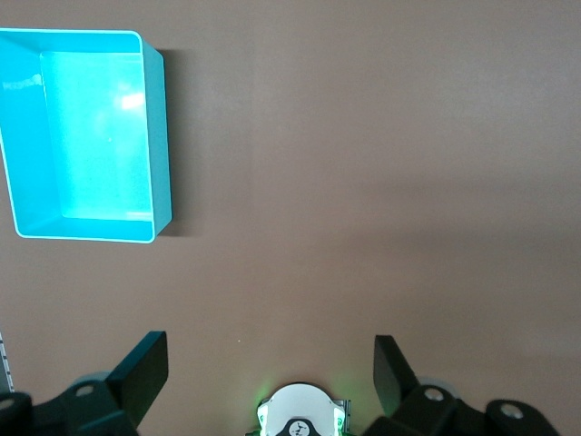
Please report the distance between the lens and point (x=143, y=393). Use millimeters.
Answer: Point (x=143, y=393) has a depth from the camera of 128 millimeters.
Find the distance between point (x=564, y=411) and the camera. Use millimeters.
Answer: Point (x=564, y=411) has a depth from the camera of 739 millimeters.
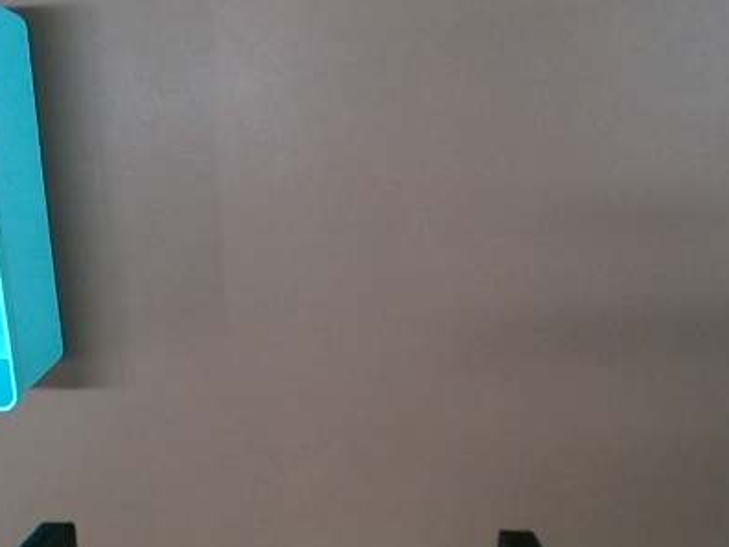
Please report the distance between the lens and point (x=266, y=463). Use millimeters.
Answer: Point (x=266, y=463) has a depth from the camera of 650 millimeters.
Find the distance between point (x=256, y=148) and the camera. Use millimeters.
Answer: Point (x=256, y=148) has a depth from the camera of 597 millimeters.
